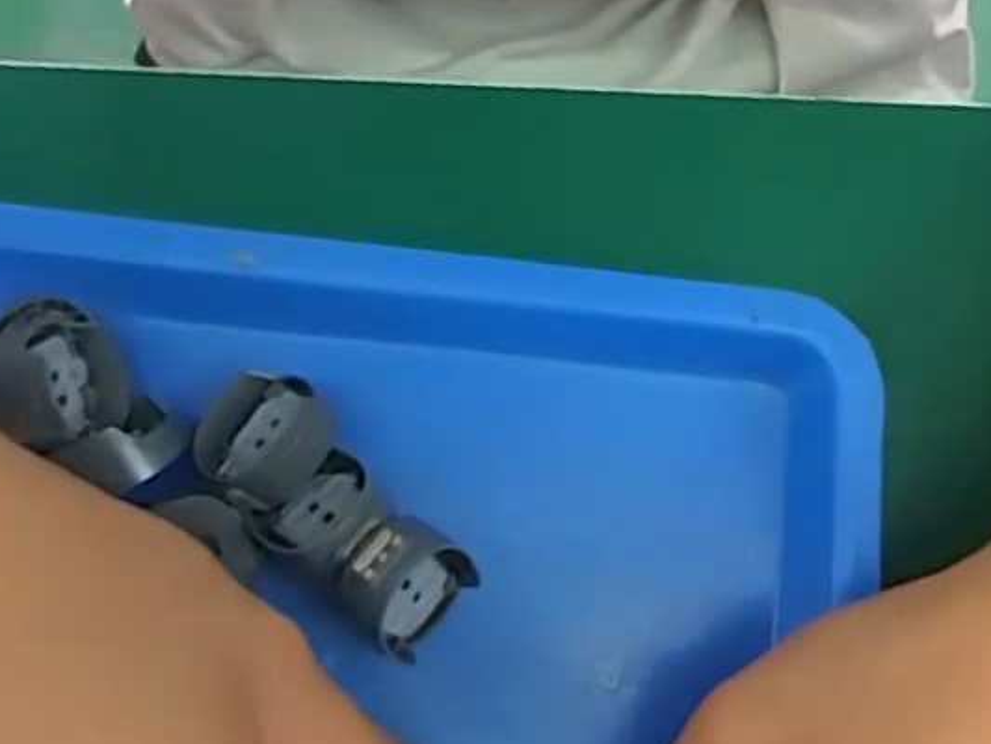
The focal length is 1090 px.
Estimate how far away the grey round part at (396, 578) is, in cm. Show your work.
Edges: (438, 534), (356, 628)
True size ≈ 2.6 cm
Size in the image = √((438 − 356)² + (628 − 534)²) = 125 px
Distance = focal length × true size / size in the image = 1090 × 2.6 / 125 = 22.7 cm
